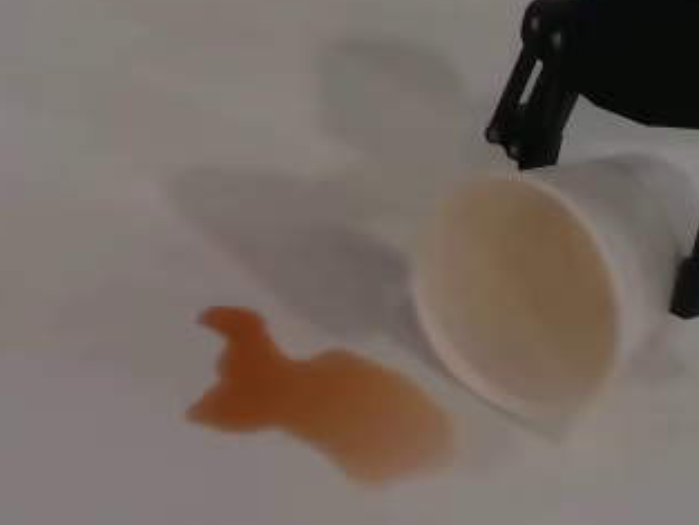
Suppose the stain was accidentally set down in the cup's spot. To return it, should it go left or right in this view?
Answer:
left
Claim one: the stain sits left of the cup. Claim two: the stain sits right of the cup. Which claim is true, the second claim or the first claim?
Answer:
the first claim
